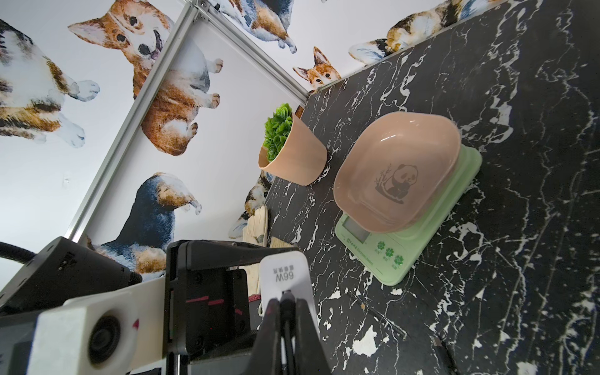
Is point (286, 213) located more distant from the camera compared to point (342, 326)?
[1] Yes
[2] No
1
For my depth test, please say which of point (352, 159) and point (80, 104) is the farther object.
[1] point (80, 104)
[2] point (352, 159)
1
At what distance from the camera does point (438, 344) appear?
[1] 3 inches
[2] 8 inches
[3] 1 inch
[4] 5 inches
2
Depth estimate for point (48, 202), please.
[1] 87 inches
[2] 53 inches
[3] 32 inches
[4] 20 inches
4
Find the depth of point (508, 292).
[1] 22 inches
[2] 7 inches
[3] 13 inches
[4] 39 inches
2
